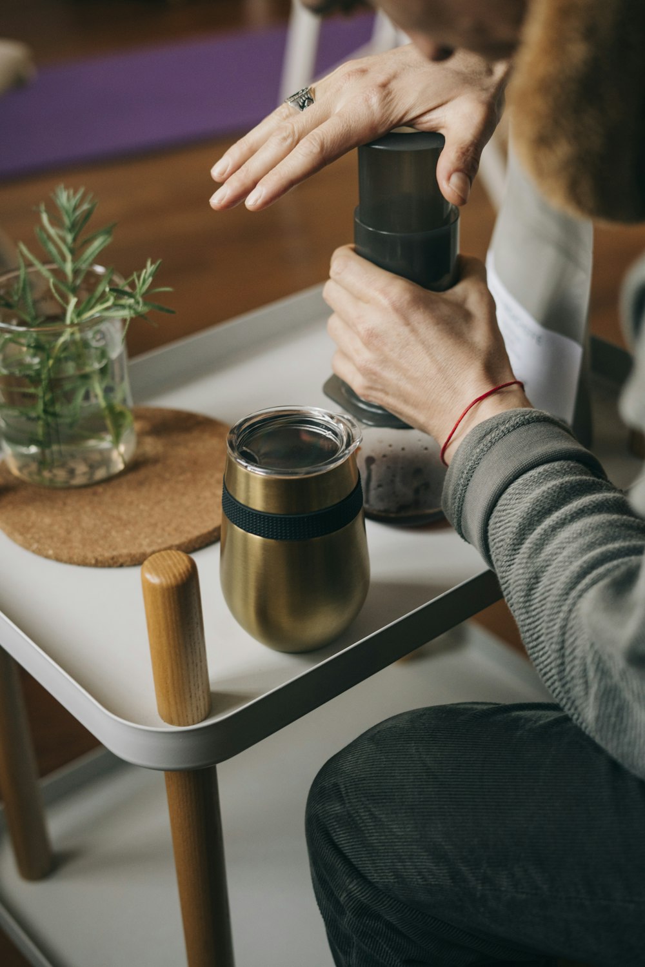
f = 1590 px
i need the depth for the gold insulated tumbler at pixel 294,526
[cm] 82.7
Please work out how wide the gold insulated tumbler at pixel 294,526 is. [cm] 7.5
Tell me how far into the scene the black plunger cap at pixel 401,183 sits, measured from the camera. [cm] 93.2
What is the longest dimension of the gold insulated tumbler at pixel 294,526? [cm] 12.9
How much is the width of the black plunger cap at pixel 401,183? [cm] 5.9
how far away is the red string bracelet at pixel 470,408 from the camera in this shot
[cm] 88.3
